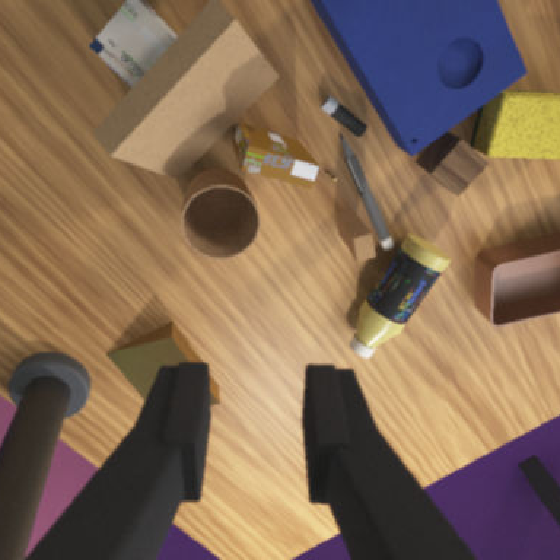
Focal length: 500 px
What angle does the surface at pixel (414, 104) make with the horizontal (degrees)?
Around 0°
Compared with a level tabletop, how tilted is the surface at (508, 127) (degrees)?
Around 0°
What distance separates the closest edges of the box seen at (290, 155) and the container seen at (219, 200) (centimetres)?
Around 2.2 cm
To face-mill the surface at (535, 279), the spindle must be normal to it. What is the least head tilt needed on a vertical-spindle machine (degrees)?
Around 0°
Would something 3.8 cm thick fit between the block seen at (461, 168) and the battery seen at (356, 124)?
Yep
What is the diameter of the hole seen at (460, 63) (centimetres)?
Around 4.2 cm
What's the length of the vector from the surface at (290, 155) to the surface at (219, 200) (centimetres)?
Around 12.1 cm
